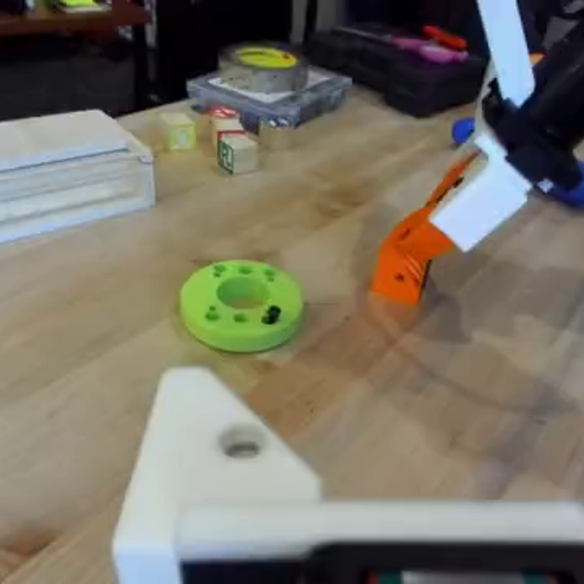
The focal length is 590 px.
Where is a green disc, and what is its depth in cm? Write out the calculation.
Location: (240, 299)
Edge pixels: (180, 305), (302, 305)
Apparent span = 302 − 180 = 122 px
Actual span ≈ 8.5 cm
Depth = focal length × actual span ÷ apparent span = 590 × 8.5 ÷ 122 = 41.1 cm
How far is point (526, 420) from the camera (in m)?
0.39
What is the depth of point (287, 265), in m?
0.50
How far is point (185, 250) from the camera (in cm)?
49.7
